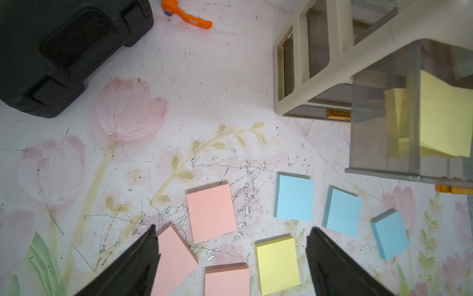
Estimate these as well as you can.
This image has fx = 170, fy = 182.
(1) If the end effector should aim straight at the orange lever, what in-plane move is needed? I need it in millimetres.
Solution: 113 millimeters to the left and 156 millimeters up
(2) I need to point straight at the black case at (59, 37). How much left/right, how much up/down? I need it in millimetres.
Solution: 238 millimeters to the left and 107 millimeters up
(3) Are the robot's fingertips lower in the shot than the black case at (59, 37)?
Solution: yes
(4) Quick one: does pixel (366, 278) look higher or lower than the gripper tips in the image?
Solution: lower
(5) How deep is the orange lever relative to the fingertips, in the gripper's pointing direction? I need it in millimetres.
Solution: 314 millimeters
